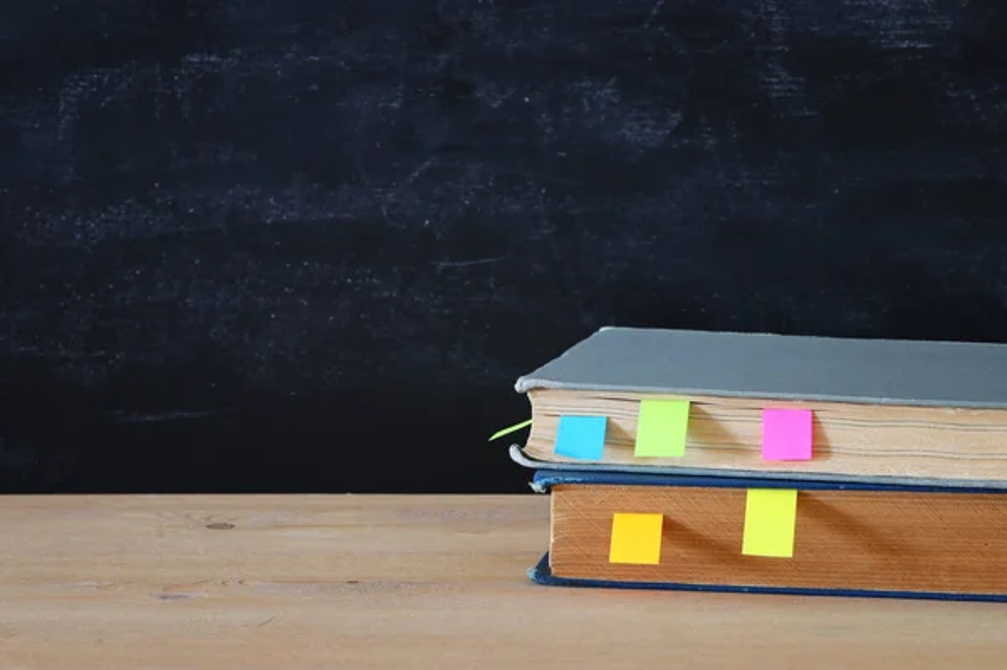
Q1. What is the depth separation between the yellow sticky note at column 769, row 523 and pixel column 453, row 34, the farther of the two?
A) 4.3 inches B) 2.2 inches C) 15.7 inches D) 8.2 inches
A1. D) 8.2 inches

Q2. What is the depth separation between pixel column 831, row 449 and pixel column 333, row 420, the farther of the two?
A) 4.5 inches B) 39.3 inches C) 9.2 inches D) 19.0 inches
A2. C) 9.2 inches

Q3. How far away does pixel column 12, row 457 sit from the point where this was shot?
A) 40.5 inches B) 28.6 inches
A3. A) 40.5 inches

